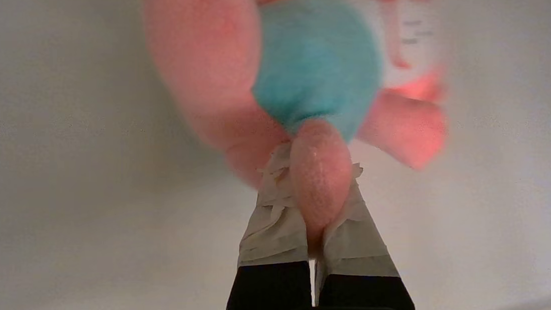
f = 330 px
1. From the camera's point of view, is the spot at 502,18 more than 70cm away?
No
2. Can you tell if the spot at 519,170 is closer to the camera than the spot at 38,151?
No
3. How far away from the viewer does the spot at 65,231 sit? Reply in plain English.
The depth is 20.1cm.
